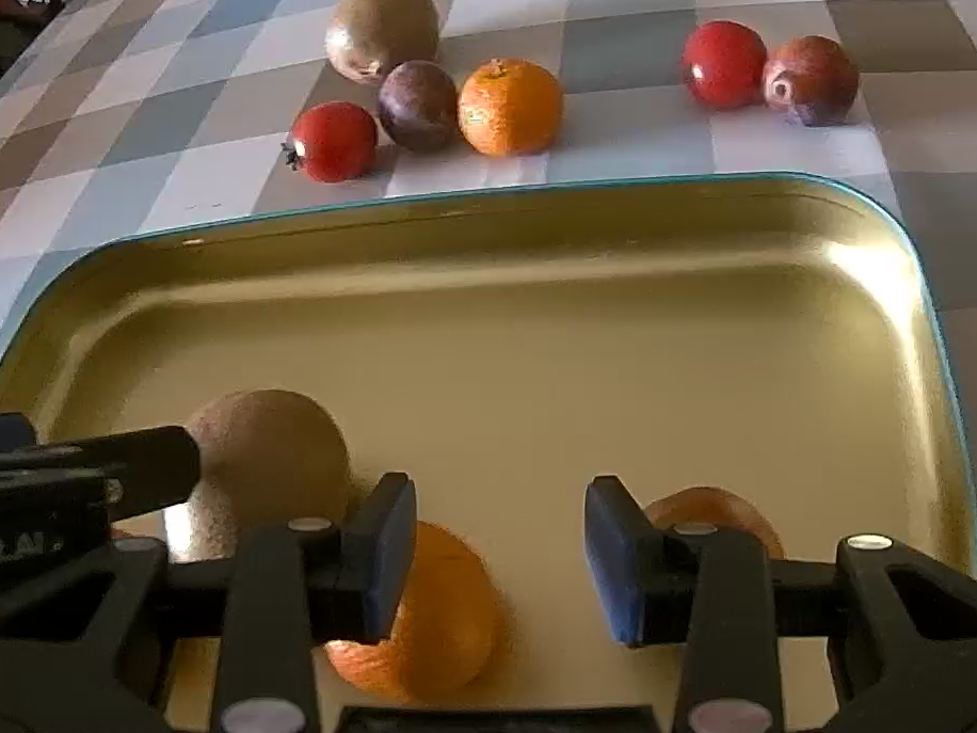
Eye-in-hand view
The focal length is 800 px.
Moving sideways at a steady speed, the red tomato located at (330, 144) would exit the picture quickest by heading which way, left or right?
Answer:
left
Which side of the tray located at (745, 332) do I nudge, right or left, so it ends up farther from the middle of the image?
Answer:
left
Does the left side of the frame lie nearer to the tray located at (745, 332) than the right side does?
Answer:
no
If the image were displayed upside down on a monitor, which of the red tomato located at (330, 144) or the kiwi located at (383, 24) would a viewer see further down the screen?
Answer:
the kiwi
